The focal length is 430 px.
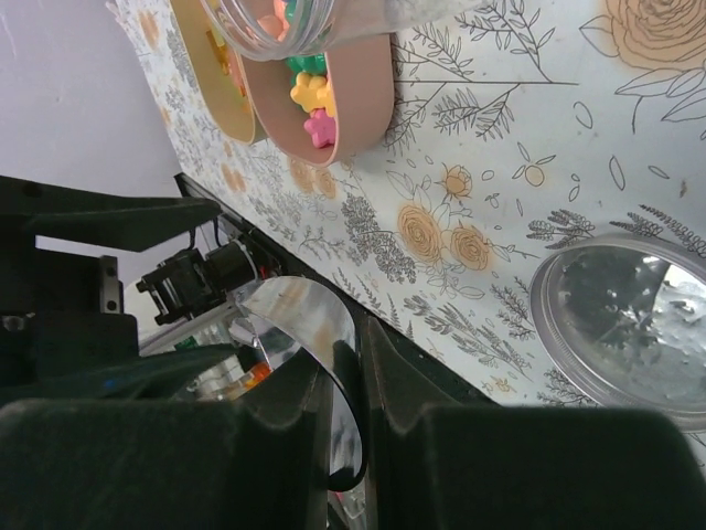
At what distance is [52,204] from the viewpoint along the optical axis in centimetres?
19.5

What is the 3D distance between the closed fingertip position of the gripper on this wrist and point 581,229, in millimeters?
108

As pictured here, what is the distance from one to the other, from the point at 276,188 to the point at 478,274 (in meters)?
0.26

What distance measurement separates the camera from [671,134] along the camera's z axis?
138mm

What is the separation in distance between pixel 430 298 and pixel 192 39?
0.27 m

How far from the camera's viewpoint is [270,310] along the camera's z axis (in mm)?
125

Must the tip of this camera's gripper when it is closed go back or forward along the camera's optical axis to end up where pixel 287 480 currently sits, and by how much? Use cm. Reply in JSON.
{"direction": "back", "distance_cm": 9.9}

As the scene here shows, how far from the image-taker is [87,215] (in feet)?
0.65

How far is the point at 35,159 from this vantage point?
0.67m

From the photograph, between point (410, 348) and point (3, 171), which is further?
point (3, 171)

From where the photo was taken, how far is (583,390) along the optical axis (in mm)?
208

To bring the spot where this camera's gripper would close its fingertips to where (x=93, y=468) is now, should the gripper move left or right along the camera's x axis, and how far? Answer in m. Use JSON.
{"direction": "left", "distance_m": 0.018}

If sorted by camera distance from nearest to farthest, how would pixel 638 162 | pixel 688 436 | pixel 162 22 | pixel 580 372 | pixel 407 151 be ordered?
1. pixel 638 162
2. pixel 688 436
3. pixel 580 372
4. pixel 407 151
5. pixel 162 22

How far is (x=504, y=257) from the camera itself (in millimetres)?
224

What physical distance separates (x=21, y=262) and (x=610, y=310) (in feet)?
0.89

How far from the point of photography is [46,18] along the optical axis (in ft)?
2.01

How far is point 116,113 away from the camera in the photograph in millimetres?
709

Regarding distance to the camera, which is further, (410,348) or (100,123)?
(100,123)

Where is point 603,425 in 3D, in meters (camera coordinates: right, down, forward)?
(0.019, 0.012, 0.033)

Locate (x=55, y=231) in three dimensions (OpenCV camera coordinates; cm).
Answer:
(-14.4, -1.9, 20.7)

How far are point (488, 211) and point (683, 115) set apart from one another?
0.09 meters

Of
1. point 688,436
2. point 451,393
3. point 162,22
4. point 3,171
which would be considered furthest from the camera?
point 3,171

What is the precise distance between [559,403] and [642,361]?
68 millimetres

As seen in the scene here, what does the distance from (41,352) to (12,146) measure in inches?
24.30

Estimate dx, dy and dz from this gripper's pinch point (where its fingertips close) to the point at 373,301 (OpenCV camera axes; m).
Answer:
(0.019, 0.009, 0.227)

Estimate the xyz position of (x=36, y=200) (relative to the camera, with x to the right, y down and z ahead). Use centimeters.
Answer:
(-14.3, -3.2, 19.4)

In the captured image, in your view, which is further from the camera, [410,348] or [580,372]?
[410,348]
